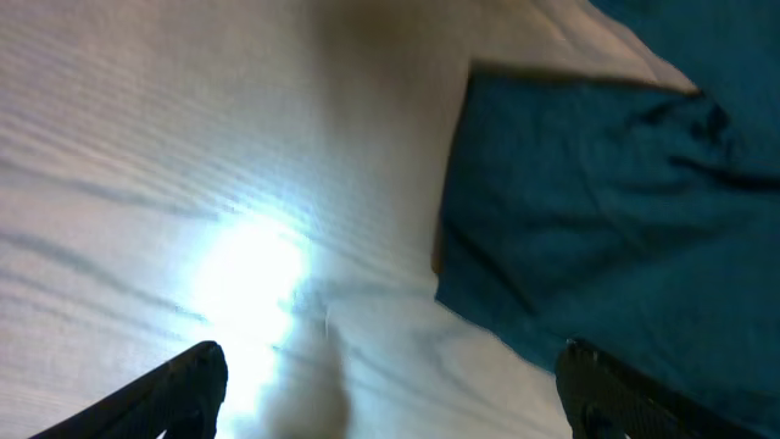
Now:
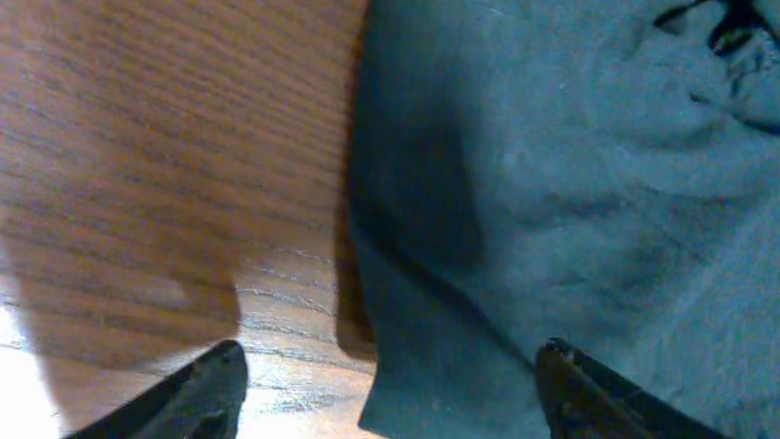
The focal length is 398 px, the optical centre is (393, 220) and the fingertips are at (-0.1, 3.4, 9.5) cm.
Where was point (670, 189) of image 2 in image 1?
[646, 217]
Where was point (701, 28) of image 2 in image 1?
[684, 120]
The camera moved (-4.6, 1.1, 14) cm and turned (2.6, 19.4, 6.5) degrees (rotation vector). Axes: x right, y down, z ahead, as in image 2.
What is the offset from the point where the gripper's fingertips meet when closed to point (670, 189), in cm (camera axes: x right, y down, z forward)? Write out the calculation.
Same point in image 1: (646, 217)
Lens distortion: small
Without the rotation = (646, 217) rotated by (-2.6, -19.4, -6.5) degrees = (485, 217)
Disparity in x = 485 - 670 = -185 px
Pixels from centre = 485 - 393 = 92 px
Depth = (focal length · move right - pixels from centre · move ahead) / disparity = (398 · (-4.6) - 92 · 14) / (-185) = (-1830.8 - 1288) / (-185) = -3118.8 / (-185) = 16.9 cm
Right of the camera ≈ 12.0 cm
Down from the camera ≈ -1.3 cm
Offset = (right, down, depth) - fingertips = (12.0, -1.3, 16.9) - (-0.1, 3.4, 9.5) = (12.1, -4.7, 7.4) cm
Between the fingers? no
